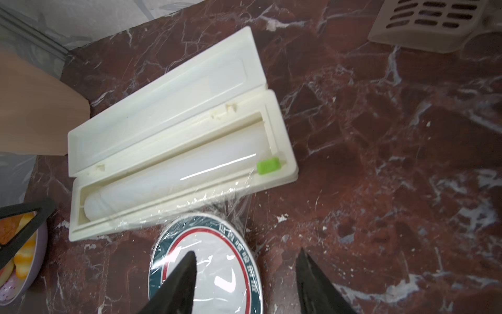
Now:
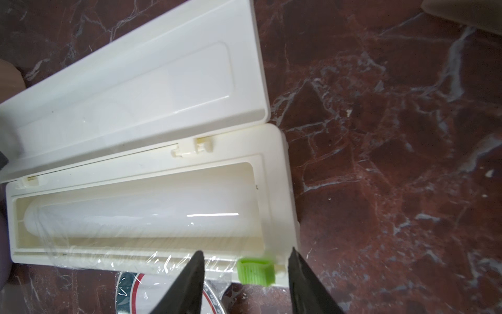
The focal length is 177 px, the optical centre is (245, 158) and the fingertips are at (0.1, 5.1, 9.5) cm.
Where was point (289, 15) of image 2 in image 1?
[289, 48]
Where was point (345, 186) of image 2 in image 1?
[337, 146]
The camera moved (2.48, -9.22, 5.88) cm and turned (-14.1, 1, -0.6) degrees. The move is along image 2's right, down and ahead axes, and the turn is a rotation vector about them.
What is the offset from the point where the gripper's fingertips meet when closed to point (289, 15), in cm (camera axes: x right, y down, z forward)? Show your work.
Match in image 1: (289, 48)
Lens distortion: small, but non-square pixels can throw off triangulation
Estimated depth ≈ 17.5 cm
Right of the camera ≈ 4.4 cm
Down from the camera ≈ -13.2 cm
Offset = (right, down, depth) − fingertips = (4.4, -13.2, 17.5) − (0.1, 5.1, 9.5) = (4.3, -18.3, 8.0) cm
Would the fingertips close on that exact spot? no
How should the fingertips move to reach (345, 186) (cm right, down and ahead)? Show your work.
Match in image 1: (337, 146)
Lens distortion: small
Corrected for the turn = (337, 146) rotated by (14.1, -1, 0.6) degrees = (338, 102)
Disparity in y = 102 − 186 = -84 px
Pixels from centre = 102 − 158 = -56 px
Depth = (focal length × move down − pixels from centre × move ahead) ÷ disparity = (177 × (-9.22) − (-56) × 5.88) ÷ (-84) = (-1631.94 − (-329.28)) ÷ (-84) = -1302.66 ÷ (-84) = 15.5 cm
Right of the camera ≈ 8.8 cm
Down from the camera ≈ 2.3 cm
Offset = (right, down, depth) − fingertips = (8.8, 2.3, 15.5) − (0.1, 5.1, 9.5) = (8.7, -2.8, 6.0) cm
Would the fingertips close on that exact spot? no
